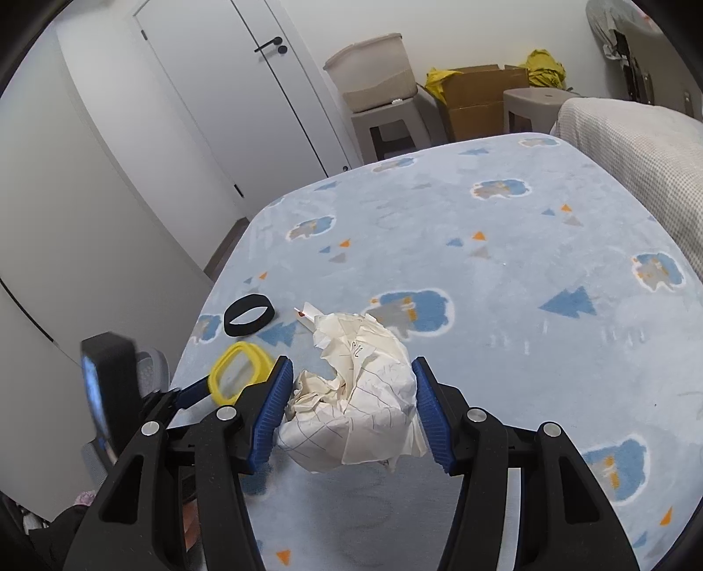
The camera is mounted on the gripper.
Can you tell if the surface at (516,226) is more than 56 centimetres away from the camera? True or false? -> false
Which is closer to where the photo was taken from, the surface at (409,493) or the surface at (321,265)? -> the surface at (409,493)
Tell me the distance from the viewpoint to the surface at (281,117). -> around 122.7 centimetres
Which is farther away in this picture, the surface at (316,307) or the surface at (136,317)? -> the surface at (136,317)
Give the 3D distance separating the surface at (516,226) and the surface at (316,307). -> around 24.3 centimetres
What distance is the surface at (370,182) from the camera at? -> around 45.6 centimetres
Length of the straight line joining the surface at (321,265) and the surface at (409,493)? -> around 27.2 centimetres
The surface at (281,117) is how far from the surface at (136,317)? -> around 124.3 centimetres
